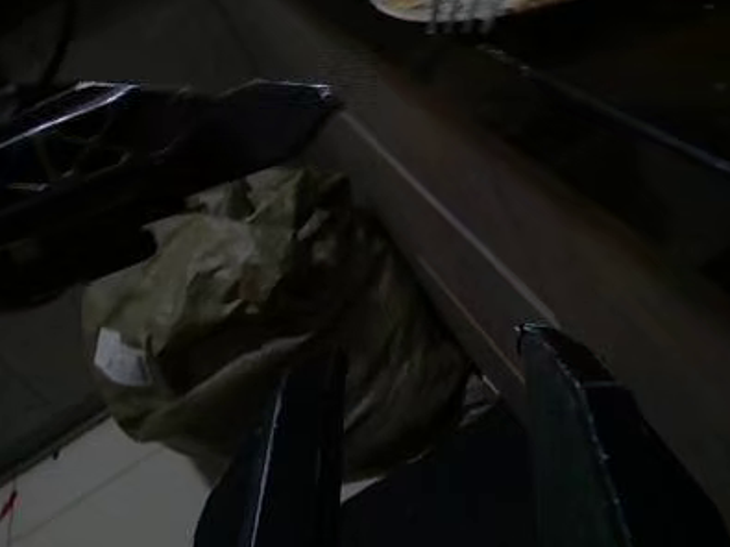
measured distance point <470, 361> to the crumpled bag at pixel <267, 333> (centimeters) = 32.6
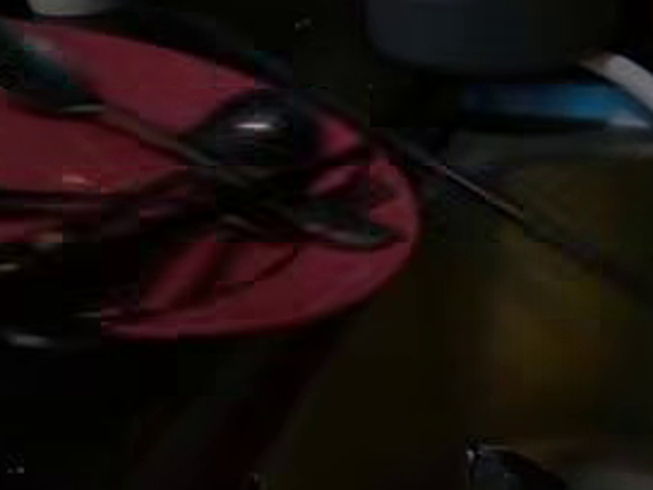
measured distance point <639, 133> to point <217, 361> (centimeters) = 22.1
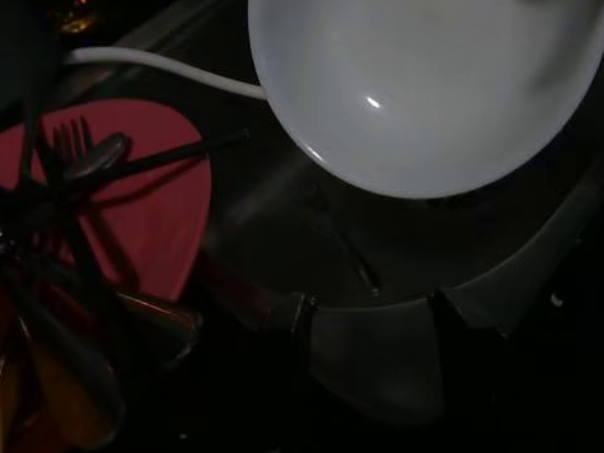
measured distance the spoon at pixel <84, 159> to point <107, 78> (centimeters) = 17.5
